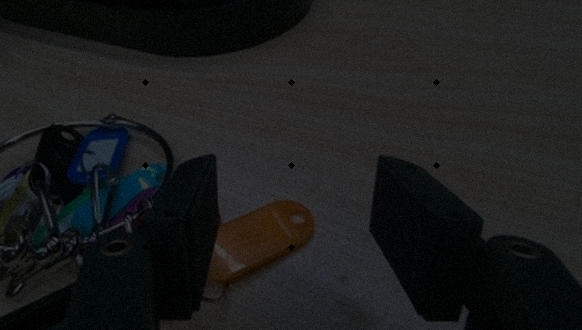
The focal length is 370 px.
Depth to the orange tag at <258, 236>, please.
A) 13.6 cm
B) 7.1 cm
A) 13.6 cm
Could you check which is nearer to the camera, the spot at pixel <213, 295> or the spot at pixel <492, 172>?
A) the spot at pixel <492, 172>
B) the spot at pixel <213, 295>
B) the spot at pixel <213, 295>
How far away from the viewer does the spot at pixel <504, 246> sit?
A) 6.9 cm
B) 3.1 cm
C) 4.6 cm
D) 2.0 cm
A) 6.9 cm
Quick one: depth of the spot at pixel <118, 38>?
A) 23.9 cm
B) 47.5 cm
A) 23.9 cm
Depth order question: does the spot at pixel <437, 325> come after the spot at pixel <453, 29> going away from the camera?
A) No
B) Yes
A) No
